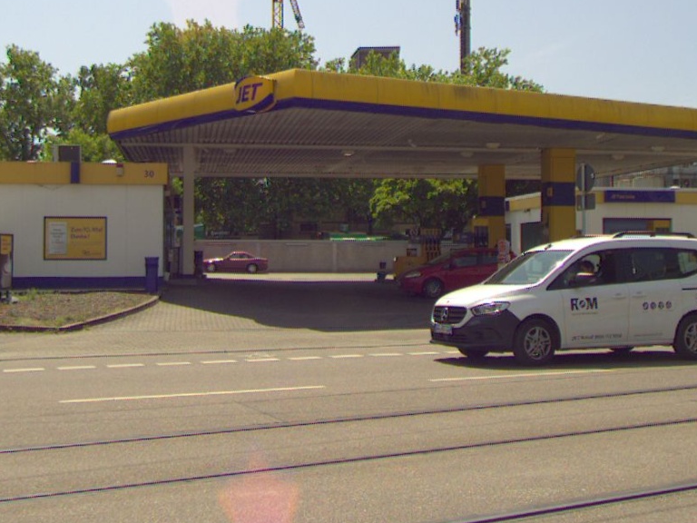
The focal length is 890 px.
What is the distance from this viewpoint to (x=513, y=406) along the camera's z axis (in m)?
8.88

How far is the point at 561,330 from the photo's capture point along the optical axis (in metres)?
13.0

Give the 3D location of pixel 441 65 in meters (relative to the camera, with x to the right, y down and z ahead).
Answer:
(7.45, -15.41, 73.48)

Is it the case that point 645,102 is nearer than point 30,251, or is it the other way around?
point 30,251

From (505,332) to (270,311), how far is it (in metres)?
8.95

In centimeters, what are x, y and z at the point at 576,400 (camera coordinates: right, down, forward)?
(227, 134, 930)

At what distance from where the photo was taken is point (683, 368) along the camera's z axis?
39.3 feet

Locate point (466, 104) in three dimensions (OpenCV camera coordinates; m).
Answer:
(3.05, -3.95, 23.66)

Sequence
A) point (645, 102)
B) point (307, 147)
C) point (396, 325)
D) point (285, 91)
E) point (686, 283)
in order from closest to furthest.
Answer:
point (686, 283) → point (396, 325) → point (285, 91) → point (645, 102) → point (307, 147)

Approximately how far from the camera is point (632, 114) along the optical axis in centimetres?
2647

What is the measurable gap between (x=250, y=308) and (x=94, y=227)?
6795mm

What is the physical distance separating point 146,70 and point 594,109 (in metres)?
50.1

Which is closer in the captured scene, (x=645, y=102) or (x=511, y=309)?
(x=511, y=309)

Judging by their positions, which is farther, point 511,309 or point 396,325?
point 396,325

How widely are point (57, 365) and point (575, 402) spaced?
6826 millimetres

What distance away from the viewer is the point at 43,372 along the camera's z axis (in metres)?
11.0

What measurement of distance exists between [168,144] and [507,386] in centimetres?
2330

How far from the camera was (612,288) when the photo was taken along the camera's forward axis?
1328 cm

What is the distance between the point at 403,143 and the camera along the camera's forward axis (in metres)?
30.4

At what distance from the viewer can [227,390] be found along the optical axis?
9736 mm

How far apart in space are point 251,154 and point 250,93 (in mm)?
13835

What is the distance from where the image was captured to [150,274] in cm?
2463

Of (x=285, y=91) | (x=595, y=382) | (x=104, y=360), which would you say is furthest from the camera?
(x=285, y=91)
